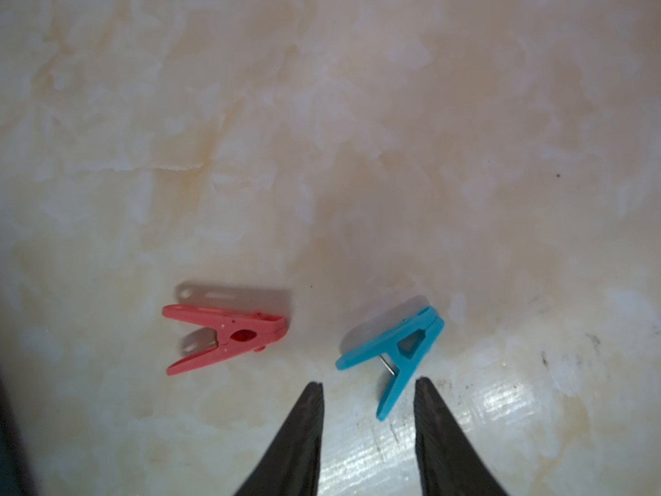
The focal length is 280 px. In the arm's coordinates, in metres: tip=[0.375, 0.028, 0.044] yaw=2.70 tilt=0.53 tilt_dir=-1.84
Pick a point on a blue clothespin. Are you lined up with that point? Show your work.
Blue clothespin: pixel (394, 352)
Spot straight below the gripper: (380, 360)
Error right in the picture ≈ 0.007 m
Error up in the picture ≈ 0.007 m
Picture right, in the arm's axes = (cos(yaw), sin(yaw)) = (cos(2.70), sin(2.70)) = (-0.904, 0.427)
Picture up, in the arm's axes = (-sin(yaw), cos(yaw)) = (-0.427, -0.904)
Move = error right × picture right + error up × picture up = 0.007 × (-0.904, 0.427) + 0.007 × (-0.427, -0.904) = (-0.009, -0.003) m
Goal = tip + move = (0.375, 0.028) + (-0.009, -0.003) = (0.366, 0.025) m
Distance to move = √((-0.009)² + (-0.003)²) = 0.009 m
Lined up (within 0.02 m)? 0.009 < 0.02, so yes
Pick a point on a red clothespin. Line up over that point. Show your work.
Red clothespin: pixel (226, 335)
Spot straight below the gripper: (380, 360)
Error right in the picture ≈ -0.069 m
Error up in the picture ≈ 0.013 m
Picture right, in the arm's axes = (cos(yaw), sin(yaw)) = (cos(2.70), sin(2.70)) = (-0.904, 0.427)
Picture up, in the arm's axes = (-sin(yaw), cos(yaw)) = (-0.427, -0.904)
Move = error right × picture right + error up × picture up = -0.069 × (-0.904, 0.427) + 0.013 × (-0.427, -0.904) = (0.057, -0.041) m
Goal = tip + move = (0.375, 0.028) + (0.057, -0.041) = (0.432, -0.013) m
Distance to move = √(0.057² + (-0.041)²) = 0.070 m
Lined up before moving (within 0.02 m)? 0.070 ≥ 0.02, so no
